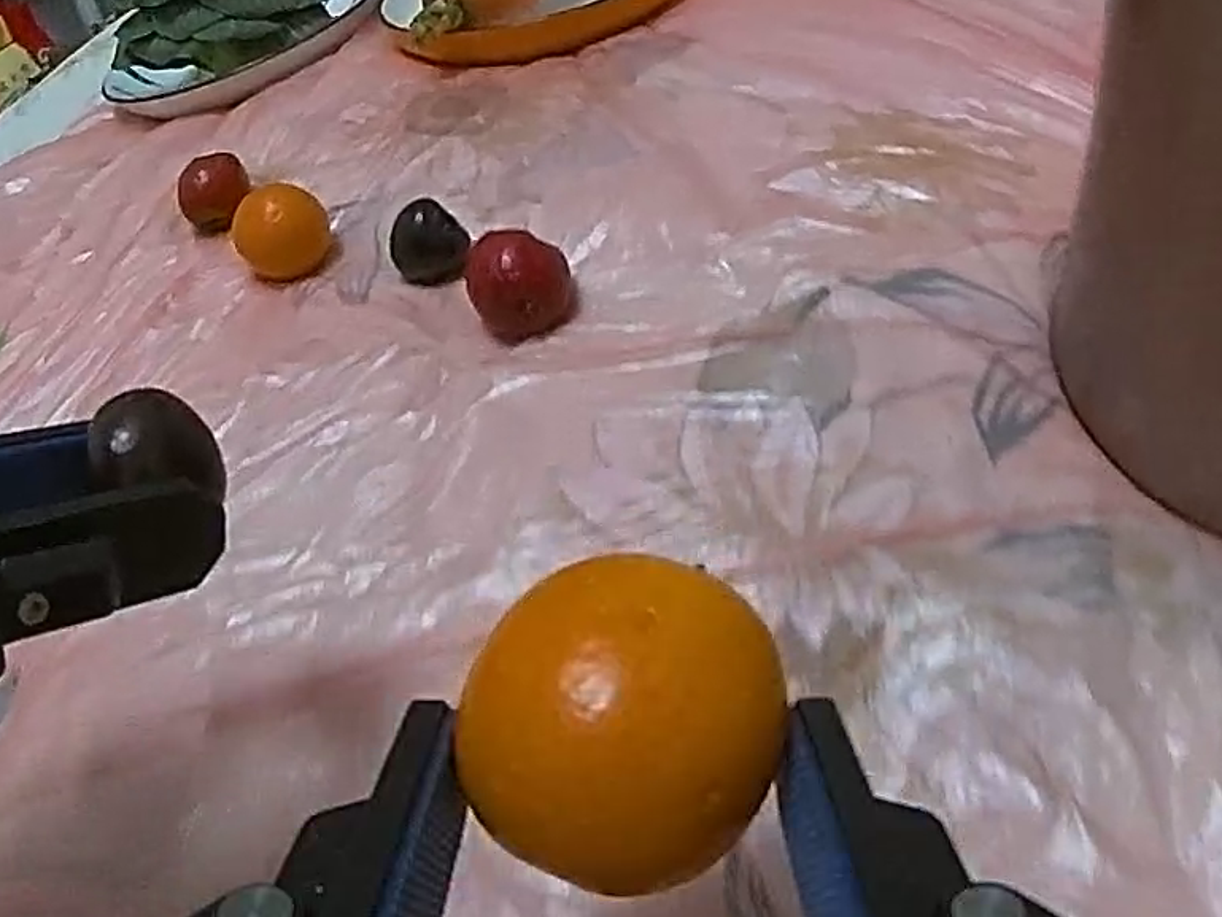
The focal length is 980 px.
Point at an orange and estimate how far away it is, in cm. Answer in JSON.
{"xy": [625, 706], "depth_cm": 10.0}
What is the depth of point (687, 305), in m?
0.29
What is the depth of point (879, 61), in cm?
36.8
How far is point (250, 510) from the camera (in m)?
0.27
